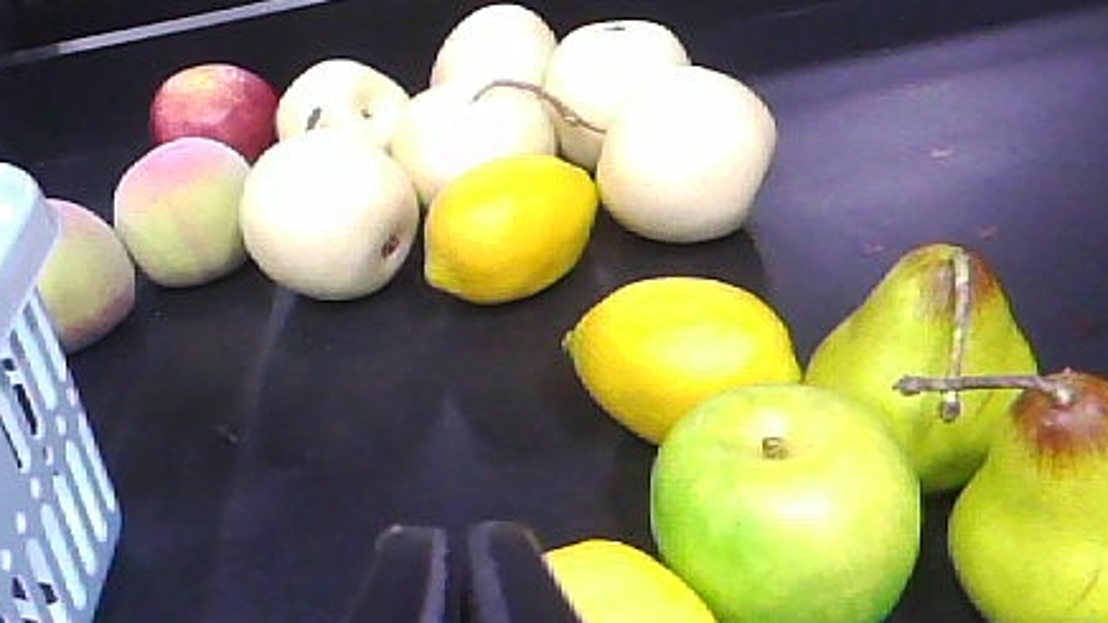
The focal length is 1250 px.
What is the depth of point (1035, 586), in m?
0.349
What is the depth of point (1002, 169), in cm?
59.8
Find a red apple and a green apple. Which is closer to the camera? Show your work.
Red apple: pixel (224, 102), depth ≈ 70.6 cm
Green apple: pixel (783, 486), depth ≈ 36.4 cm
Comparison: 36.4 < 70.6
Closer to the camera: green apple
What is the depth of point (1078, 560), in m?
0.342
